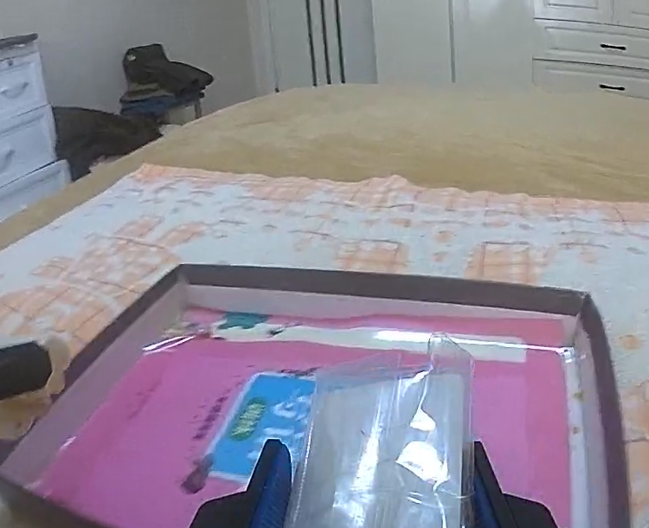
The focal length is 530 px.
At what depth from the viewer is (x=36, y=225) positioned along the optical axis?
2.207ft

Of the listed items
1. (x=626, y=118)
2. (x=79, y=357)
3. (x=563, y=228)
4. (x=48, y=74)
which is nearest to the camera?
(x=79, y=357)

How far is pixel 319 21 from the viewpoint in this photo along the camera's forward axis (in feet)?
10.269

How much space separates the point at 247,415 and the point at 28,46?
1.673m

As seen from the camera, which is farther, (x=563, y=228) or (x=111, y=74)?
(x=111, y=74)

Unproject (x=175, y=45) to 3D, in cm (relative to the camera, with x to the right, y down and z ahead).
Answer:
(-82.3, -120.0, 265.6)

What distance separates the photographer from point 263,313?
1.302 ft

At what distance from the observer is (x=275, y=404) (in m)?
0.298

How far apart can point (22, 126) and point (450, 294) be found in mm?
1609

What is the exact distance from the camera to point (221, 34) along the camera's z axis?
3.034 meters

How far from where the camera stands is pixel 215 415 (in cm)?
29.7

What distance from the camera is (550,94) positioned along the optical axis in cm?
136.3

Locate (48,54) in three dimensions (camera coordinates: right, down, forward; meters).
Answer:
(-1.156, -0.893, 1.882)

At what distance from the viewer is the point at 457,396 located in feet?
0.390

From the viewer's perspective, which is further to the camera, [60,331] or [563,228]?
[563,228]

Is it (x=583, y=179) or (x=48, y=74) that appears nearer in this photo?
(x=583, y=179)

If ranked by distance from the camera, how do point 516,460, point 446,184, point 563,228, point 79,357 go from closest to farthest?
point 516,460 < point 79,357 < point 563,228 < point 446,184

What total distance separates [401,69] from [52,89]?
1.682 meters

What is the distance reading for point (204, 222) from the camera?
0.590 m

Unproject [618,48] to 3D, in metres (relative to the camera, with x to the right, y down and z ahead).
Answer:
(1.377, -1.088, 2.141)

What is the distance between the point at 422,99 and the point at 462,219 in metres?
0.909

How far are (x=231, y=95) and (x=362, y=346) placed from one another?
3159 millimetres

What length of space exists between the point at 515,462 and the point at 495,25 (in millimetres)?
2565
